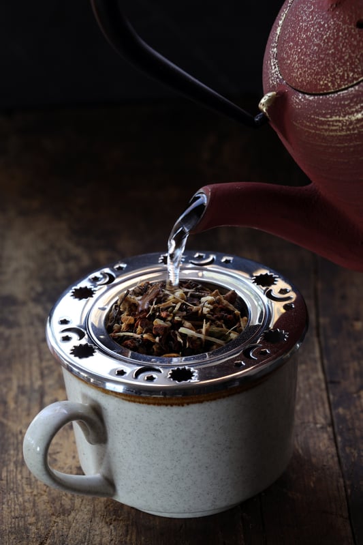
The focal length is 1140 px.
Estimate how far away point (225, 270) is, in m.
0.469
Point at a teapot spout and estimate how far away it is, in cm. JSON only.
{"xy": [285, 217], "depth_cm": 43.1}
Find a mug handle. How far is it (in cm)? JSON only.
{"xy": [45, 438], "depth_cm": 40.6}
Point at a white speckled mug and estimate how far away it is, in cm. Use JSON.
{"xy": [175, 398], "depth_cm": 39.9}
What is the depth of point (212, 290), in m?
0.464
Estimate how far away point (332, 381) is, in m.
0.517
